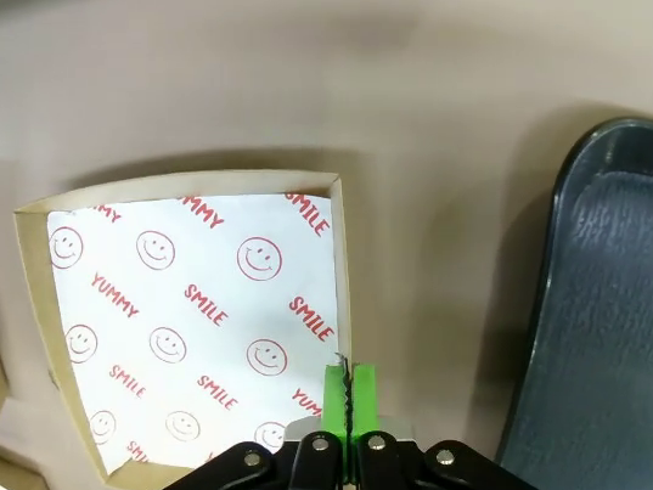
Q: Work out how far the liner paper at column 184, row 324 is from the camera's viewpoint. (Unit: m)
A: 0.170
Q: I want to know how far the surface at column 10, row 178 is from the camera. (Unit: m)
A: 0.171
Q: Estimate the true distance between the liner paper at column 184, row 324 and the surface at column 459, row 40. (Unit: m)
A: 0.148
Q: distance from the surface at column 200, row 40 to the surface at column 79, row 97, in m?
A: 0.058
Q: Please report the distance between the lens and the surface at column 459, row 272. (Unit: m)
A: 0.159
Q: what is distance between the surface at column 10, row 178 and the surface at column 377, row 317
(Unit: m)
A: 0.181
